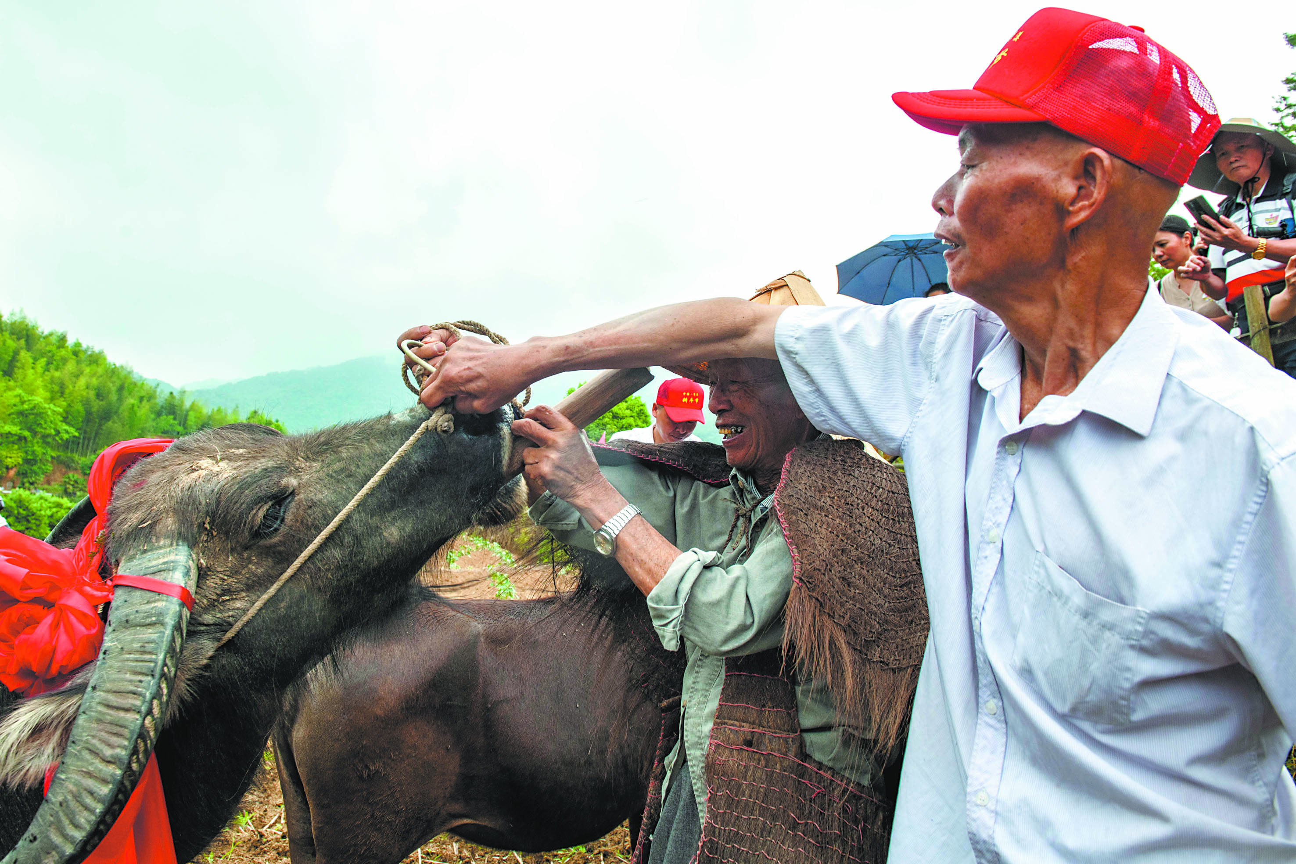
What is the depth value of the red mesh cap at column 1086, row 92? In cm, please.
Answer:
~64.1 cm
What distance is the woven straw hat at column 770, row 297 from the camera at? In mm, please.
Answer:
~1018 mm
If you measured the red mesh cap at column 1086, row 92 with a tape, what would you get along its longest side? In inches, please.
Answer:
~10.0 in
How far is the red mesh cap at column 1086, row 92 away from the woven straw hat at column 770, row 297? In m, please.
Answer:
~0.434 m
